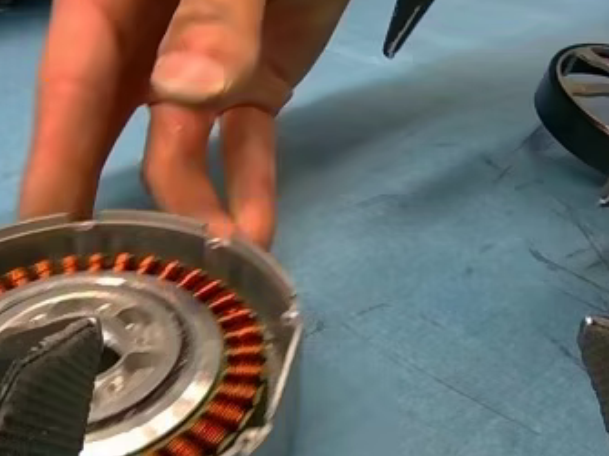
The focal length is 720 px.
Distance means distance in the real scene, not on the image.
The spot at pixel (395, 427) and the spot at pixel (322, 13) are 138mm apart.
The spot at pixel (362, 444) lies at a distance from the spot at pixel (73, 451) of about 87mm.
From the lens, the spot at pixel (322, 13) is about 239mm away.
How much farther the spot at pixel (362, 444) is than the spot at pixel (73, 451) from the camera: 73mm.
In this image, the depth of the spot at pixel (506, 335) is roughly 197mm.
